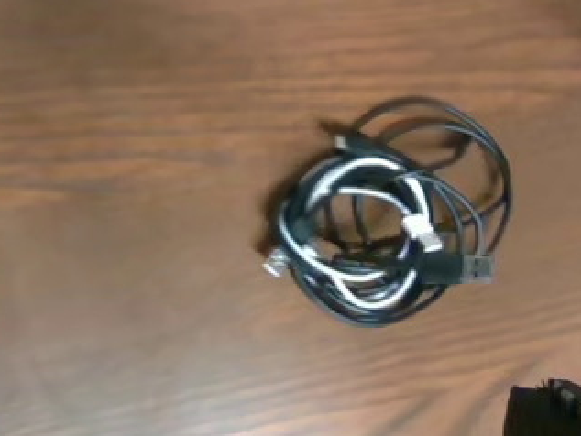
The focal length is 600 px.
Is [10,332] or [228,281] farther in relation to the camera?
[228,281]

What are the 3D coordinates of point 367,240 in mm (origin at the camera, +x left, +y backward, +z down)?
(-51, -410, 15)

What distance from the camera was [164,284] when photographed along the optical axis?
1.213ft

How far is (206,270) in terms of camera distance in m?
0.379

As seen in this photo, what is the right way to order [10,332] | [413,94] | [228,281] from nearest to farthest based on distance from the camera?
[10,332]
[228,281]
[413,94]

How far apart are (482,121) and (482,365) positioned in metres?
0.176

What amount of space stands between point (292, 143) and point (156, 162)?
93 millimetres

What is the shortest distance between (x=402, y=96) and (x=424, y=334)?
0.169m

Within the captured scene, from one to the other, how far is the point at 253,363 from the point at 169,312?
0.063 metres

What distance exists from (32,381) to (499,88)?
38.5cm

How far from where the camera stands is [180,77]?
388 millimetres

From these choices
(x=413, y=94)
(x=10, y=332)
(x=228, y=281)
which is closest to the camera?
(x=10, y=332)

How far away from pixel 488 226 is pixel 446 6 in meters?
0.168

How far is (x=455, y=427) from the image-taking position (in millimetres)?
416

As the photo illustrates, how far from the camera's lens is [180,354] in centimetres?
36.8

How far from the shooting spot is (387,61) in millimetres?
435

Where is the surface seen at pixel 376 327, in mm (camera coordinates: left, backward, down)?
(-56, -399, 72)

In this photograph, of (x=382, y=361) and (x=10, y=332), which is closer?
(x=10, y=332)

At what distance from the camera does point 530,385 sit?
437 millimetres

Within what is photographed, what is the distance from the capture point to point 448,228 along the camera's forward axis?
0.431 m

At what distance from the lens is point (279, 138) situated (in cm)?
40.4

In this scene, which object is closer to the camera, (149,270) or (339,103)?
(149,270)

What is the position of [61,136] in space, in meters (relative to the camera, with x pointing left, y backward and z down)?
(0.144, -0.361, -0.051)
